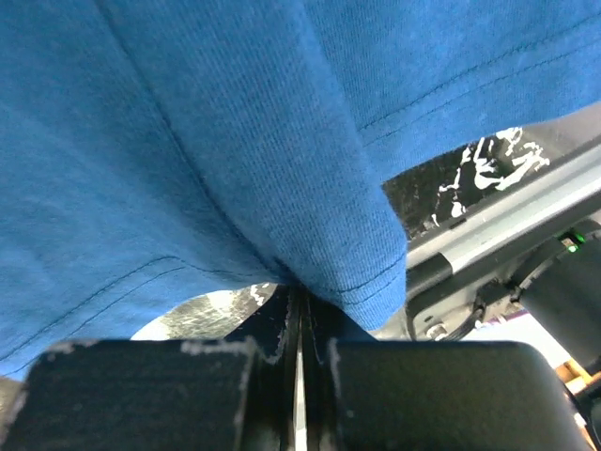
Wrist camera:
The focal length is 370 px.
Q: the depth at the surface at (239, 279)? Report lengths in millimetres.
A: 117
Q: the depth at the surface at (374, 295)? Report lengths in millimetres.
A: 98
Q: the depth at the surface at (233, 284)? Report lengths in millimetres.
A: 121
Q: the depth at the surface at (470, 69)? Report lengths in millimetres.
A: 106
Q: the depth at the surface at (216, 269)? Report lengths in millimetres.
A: 111
